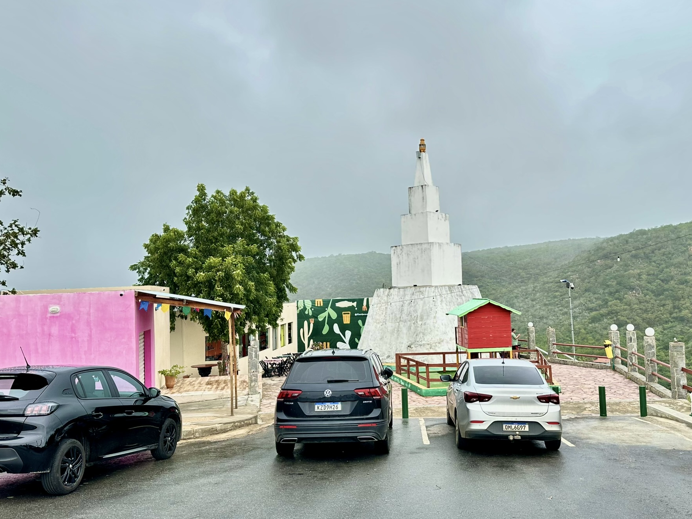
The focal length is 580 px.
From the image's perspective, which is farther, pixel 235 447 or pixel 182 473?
pixel 235 447

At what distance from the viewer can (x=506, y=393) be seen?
9081 millimetres

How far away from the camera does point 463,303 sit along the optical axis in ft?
111

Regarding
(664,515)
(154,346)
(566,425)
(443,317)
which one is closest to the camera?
(664,515)

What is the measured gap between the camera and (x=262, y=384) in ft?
79.4

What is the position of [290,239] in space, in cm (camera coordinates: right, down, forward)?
(-278, -99, 2937)

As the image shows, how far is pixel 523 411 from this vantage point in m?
8.96

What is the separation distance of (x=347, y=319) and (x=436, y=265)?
10.2 metres

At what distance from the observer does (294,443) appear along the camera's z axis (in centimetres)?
939

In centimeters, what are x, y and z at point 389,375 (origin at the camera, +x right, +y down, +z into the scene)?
(82, 217, 1080)

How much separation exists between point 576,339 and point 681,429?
4771 centimetres

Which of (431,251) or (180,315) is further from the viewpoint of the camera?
(431,251)

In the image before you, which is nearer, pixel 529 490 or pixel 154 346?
pixel 529 490

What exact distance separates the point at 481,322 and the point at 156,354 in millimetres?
12851

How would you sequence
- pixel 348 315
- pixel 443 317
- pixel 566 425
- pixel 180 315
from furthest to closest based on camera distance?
pixel 348 315 → pixel 443 317 → pixel 180 315 → pixel 566 425

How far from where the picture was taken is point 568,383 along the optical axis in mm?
21463

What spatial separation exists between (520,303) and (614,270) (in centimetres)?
1267

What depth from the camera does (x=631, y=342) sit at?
2327 centimetres

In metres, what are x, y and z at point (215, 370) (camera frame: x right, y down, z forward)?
(-6.26, 5.39, 28.48)

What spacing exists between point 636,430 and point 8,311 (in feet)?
53.4

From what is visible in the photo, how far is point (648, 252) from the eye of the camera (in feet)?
243

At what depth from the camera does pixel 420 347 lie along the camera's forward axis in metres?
34.2

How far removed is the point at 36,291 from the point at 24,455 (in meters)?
13.8
